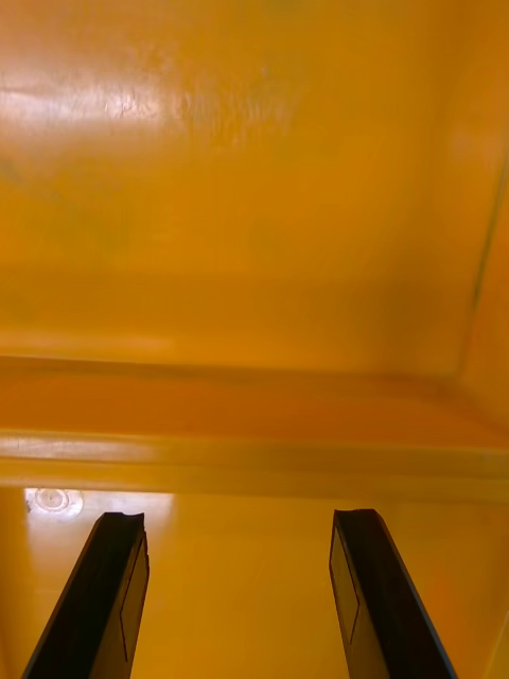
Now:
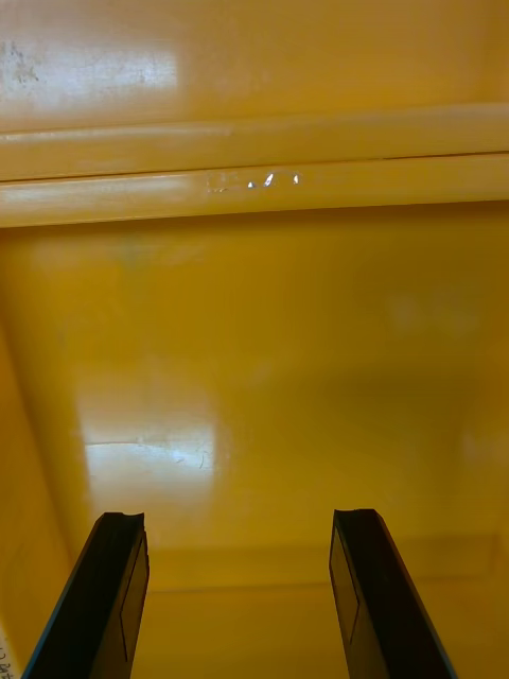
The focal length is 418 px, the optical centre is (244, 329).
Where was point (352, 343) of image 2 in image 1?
[278, 531]
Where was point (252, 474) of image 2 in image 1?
[185, 626]
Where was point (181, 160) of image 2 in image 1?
[136, 458]
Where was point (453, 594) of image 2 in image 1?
out of view
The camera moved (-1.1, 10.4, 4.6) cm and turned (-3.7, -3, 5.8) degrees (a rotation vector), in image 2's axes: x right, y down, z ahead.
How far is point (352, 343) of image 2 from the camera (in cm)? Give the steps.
Same point in image 1: (278, 531)
Lens distortion: small
Without the rotation = (278, 531) rotated by (3.7, 3, -5.8) degrees = (317, 495)
Parallax in y = 495 − 343 = 152 px
Pixels from centre = 495 − 329 = 166 px
Depth = (focal length × move down − pixels from centre × move ahead) / parallax = (418 × 10.4 − 166 × 4.6) / 152 = (4347.2 − 763.6) / 152 = 3583.6 / 152 = 23.6 cm
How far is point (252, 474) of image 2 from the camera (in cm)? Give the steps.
Same point in image 1: (185, 626)
Lens distortion: small
Without the rotation = (185, 626) rotated by (3.7, 3, -5.8) degrees = (237, 589)
Parallax in y = 589 − 474 = 115 px
Pixels from centre = 589 − 329 = 260 px
Depth = (focal length × move down − pixels from centre × move ahead) / parallax = (418 × 10.4 − 260 × 4.6) / 115 = (4347.2 − 1196) / 115 = 3151.2 / 115 = 27.4 cm
